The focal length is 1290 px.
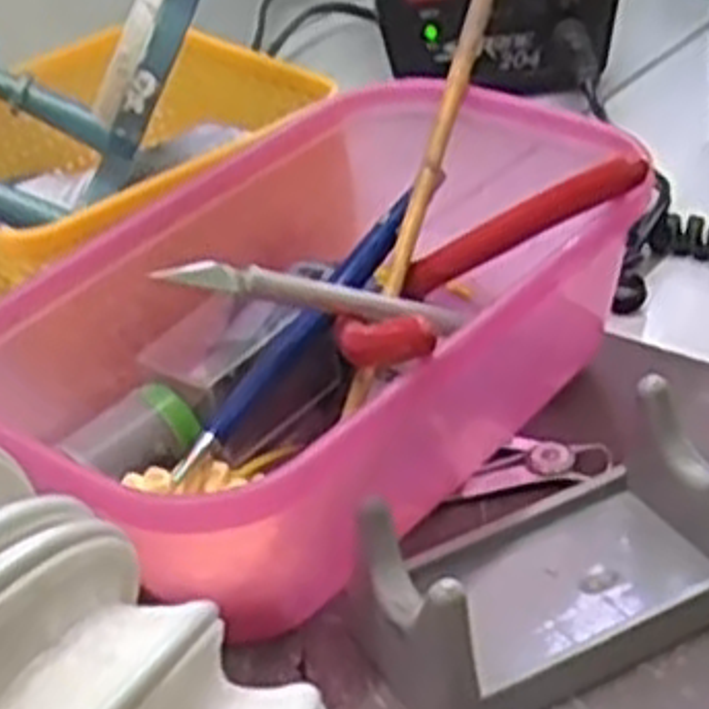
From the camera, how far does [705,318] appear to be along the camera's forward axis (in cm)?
43.6

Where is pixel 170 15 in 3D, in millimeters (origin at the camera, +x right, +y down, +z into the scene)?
(-56, -103, 410)

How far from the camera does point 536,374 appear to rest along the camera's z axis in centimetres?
37.6

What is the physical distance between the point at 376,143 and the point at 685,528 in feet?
0.593

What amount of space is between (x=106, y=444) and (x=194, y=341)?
0.048 metres

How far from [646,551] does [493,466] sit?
2.10 inches

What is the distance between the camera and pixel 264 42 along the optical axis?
66.7cm

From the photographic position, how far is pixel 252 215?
1.349 ft

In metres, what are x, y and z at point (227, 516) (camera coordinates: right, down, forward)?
(-0.028, 0.035, 0.280)

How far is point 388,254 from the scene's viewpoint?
38.7 centimetres

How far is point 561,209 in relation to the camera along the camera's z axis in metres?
0.359

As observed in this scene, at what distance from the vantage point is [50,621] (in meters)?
0.093

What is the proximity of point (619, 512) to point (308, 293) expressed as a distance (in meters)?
0.101

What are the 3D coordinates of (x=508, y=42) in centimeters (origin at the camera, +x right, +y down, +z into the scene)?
(6.7, -13.5, 58.0)

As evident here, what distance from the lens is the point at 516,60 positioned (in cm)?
58.5

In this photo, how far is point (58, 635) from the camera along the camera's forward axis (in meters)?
0.094
